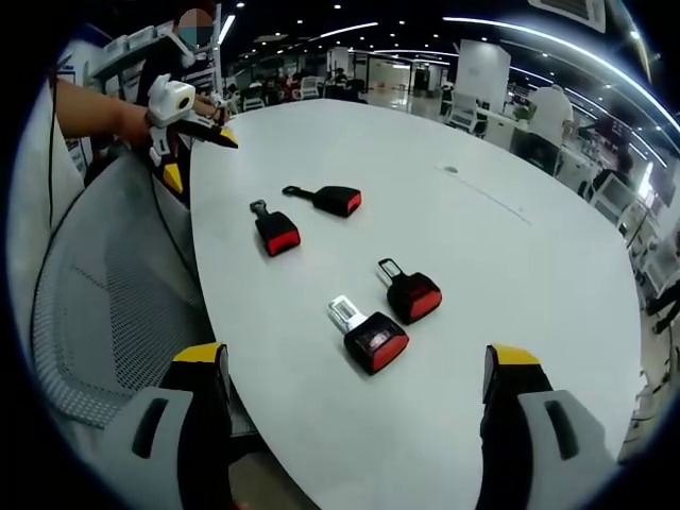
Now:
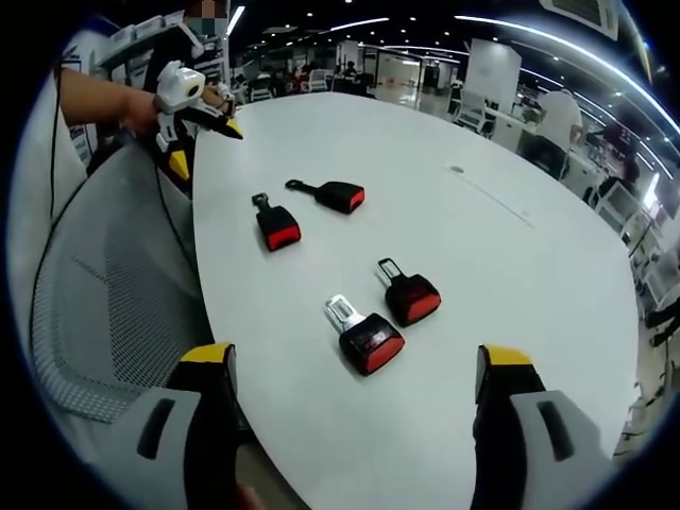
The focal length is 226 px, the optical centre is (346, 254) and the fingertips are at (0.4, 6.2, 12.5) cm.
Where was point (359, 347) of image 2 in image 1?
[365, 346]
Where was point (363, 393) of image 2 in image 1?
[369, 393]
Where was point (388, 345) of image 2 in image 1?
[393, 343]
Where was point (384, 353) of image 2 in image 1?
[389, 351]
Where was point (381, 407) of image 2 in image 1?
[388, 404]
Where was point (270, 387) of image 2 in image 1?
[275, 390]
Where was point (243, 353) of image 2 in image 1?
[242, 356]
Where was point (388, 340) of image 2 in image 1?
[392, 338]
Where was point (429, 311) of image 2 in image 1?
[432, 308]
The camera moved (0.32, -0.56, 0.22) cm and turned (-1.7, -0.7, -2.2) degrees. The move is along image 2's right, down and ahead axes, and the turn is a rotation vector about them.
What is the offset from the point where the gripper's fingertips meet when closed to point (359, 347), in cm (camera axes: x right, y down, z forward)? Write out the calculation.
Match in image 1: (365, 346)
Lens distortion: small
With the camera's turn undone = (365, 346) rotated by (1.7, 0.7, 2.2) degrees = (364, 339)
Disparity in y = 339 - 347 = -8 px, too small to triangulate
Depth by eye ≈ 19.2 cm
Right of the camera ≈ 1.2 cm
Down from the camera ≈ 8.4 cm
Offset = (right, down, depth) - fingertips = (1.2, 8.4, 19.2) - (0.4, 6.2, 12.5) = (0.8, 2.2, 6.7) cm
Between the fingers? no
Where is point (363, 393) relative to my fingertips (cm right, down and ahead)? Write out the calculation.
Match in image 1: (369, 393)
Lens distortion: too large to triangulate
Depth by eye ≈ 18.2 cm
Right of the camera ≈ 1.6 cm
Down from the camera ≈ 13.0 cm
Offset = (right, down, depth) - fingertips = (1.6, 13.0, 18.2) - (0.4, 6.2, 12.5) = (1.2, 6.8, 5.7) cm
Between the fingers? no
